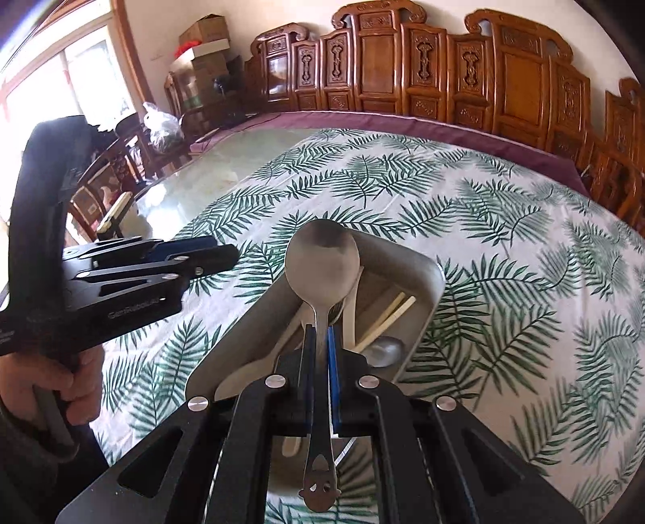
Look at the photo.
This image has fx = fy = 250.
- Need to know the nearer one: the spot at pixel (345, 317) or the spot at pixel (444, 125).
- the spot at pixel (345, 317)
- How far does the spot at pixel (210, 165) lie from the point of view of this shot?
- 60.2 centimetres
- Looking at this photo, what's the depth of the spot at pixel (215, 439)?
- 6.1 centimetres
